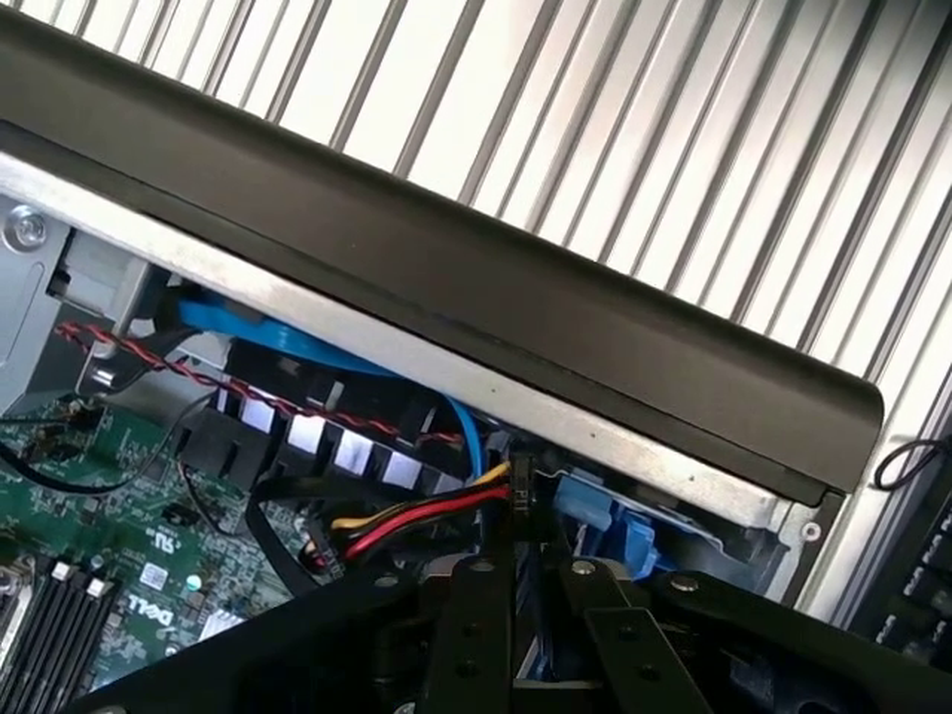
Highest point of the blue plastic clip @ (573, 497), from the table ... 17 centimetres.
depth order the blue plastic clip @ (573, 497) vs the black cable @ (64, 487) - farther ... The black cable.
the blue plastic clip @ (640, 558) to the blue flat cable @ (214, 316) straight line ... 15 centimetres.
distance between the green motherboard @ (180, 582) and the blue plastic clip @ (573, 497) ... 26 centimetres.
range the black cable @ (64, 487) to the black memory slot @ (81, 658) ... 10 centimetres.
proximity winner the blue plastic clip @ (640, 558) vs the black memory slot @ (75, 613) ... The blue plastic clip.
